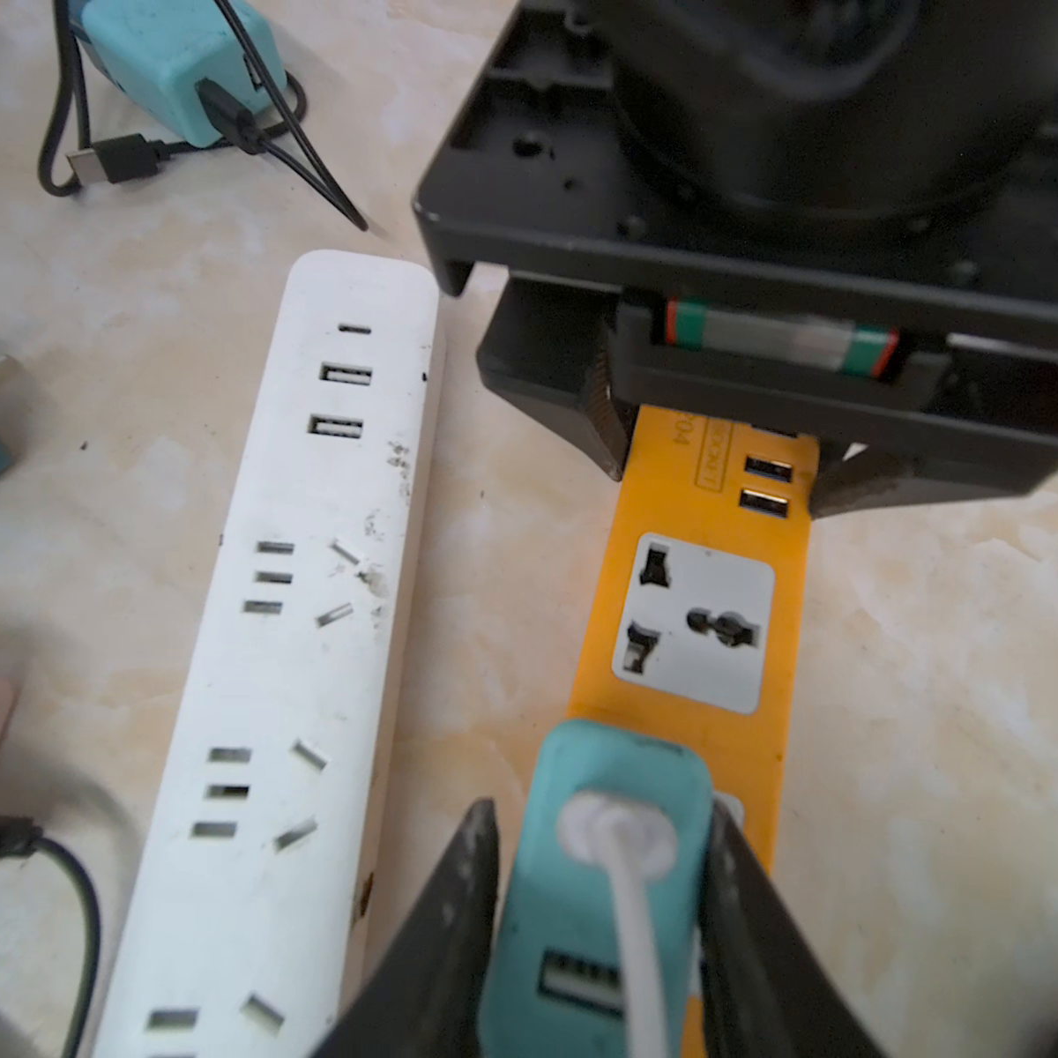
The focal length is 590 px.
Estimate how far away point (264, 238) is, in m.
0.190
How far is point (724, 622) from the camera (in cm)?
14.3
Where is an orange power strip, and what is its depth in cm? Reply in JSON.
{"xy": [696, 585], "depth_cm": 14.5}
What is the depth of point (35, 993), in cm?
12.2
